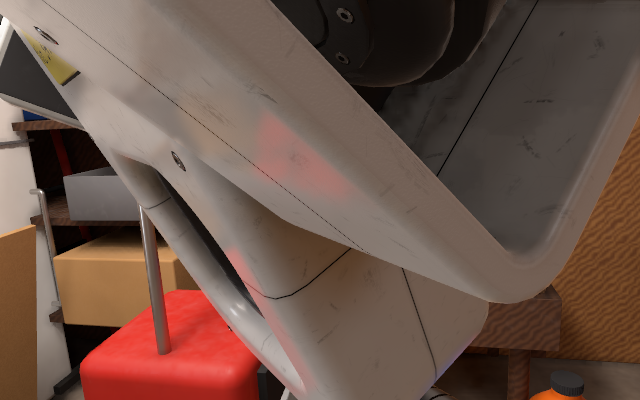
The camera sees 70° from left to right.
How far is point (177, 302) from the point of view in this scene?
1.510m

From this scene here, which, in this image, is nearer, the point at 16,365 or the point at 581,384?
the point at 581,384

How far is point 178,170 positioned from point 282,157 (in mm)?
159

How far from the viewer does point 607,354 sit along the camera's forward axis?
210.8cm

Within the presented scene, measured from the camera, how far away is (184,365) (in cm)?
114.9

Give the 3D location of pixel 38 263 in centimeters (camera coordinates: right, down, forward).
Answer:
(-122.5, 27.6, 199.7)

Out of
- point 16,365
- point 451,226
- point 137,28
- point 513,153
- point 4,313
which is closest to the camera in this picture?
point 137,28

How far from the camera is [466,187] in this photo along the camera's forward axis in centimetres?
15.3

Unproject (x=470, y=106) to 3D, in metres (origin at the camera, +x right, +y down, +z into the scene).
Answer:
(0.057, -0.036, 0.174)

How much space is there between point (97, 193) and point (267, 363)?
1545mm

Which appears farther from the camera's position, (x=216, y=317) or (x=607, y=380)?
(x=607, y=380)

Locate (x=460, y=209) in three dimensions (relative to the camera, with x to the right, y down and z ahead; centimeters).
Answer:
(3.1, 0.2, 10.2)

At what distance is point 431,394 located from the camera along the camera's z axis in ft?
1.690

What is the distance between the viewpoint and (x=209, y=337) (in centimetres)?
126.8

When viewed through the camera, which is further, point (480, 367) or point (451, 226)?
point (480, 367)

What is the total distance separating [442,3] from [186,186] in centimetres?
18.7

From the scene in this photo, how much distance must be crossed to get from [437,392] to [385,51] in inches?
19.34

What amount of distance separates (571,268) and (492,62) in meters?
2.188

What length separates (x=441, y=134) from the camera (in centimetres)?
17.7

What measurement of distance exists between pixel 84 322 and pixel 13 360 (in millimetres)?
309

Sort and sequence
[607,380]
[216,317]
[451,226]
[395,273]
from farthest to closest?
[607,380] → [216,317] → [395,273] → [451,226]

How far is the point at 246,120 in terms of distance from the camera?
9.0 centimetres

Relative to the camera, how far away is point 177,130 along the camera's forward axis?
0.146m
